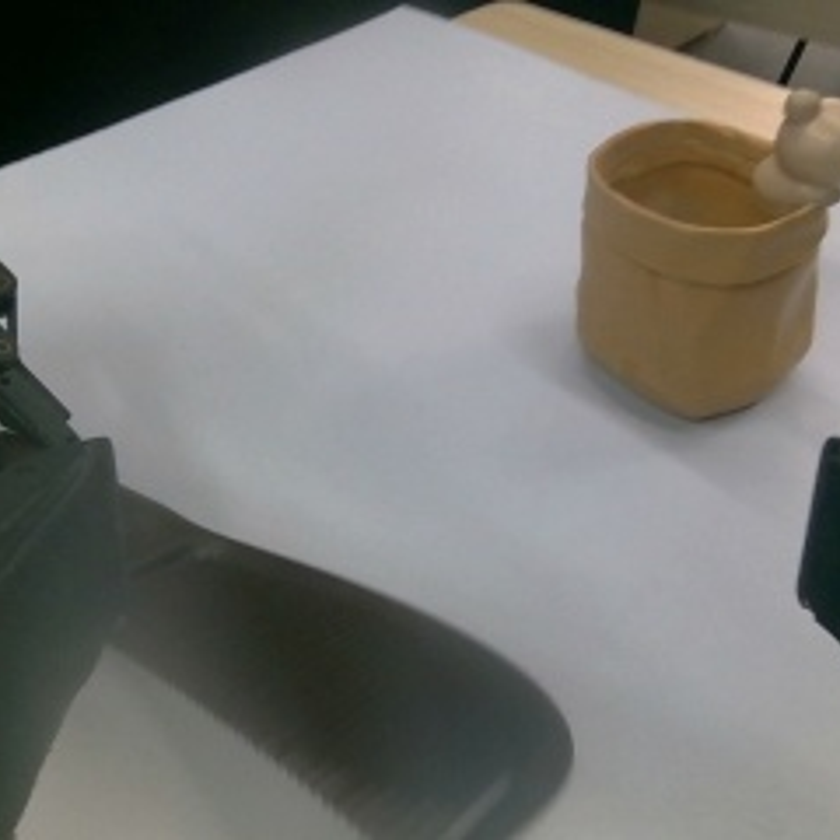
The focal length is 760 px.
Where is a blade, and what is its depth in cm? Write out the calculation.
Position in the image: (407, 726)
Opposite edges: (280, 762), (366, 590)
Size in the image = √((366 - 280)² + (762 - 590)²) = 192 px
Actual size ≈ 5.6 cm
Depth = focal length × actual size / size in the image = 760 × 5.6 / 192 = 22.2 cm
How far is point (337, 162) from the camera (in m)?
0.430
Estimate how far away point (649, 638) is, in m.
0.221
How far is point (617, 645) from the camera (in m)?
0.221
